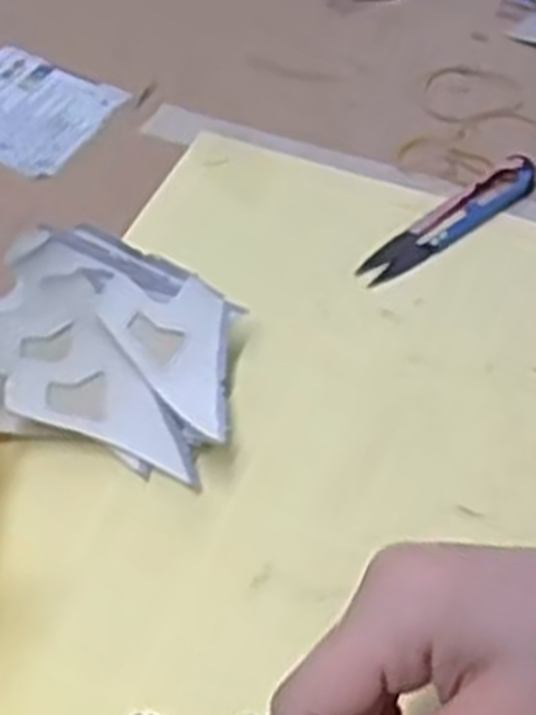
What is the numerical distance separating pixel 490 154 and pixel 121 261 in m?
0.19

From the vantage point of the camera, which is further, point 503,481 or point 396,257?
point 396,257

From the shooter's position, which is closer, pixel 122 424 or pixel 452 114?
pixel 122 424

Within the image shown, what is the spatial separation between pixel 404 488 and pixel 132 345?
0.12 m

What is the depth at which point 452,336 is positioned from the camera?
1.646 feet

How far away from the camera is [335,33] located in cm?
62.2

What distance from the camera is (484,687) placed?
1.026ft

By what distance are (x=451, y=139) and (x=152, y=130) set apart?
149 mm

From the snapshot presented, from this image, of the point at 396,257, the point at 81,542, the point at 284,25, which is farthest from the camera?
the point at 284,25

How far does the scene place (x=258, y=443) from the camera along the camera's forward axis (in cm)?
47.6

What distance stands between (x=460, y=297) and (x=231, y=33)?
0.22 metres

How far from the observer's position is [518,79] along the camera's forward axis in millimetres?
593

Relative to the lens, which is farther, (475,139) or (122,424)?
(475,139)

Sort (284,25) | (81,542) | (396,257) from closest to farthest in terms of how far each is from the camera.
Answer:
(81,542)
(396,257)
(284,25)

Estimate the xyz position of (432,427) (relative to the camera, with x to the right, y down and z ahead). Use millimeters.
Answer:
(66, 27, 476)

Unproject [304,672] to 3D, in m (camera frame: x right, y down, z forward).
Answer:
(0.010, 0.080, 0.317)

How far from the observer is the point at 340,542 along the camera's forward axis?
44.9 centimetres

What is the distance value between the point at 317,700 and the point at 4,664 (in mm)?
163

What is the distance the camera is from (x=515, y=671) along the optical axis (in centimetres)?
31.2

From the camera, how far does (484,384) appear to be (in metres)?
0.49

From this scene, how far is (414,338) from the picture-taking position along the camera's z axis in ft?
1.65

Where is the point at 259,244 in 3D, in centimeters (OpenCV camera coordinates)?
(-0.4, -5.2, 53.6)

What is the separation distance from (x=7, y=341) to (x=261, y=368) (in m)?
0.10
